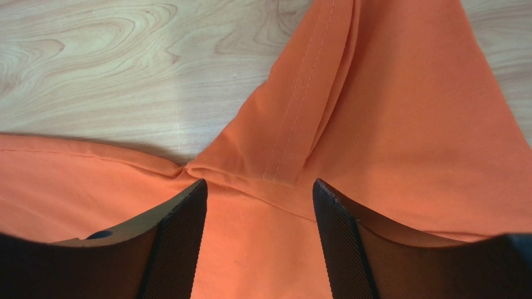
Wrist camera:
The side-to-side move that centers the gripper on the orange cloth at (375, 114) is 6.3 cm to the right.
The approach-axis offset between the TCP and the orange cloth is 2.6 cm.
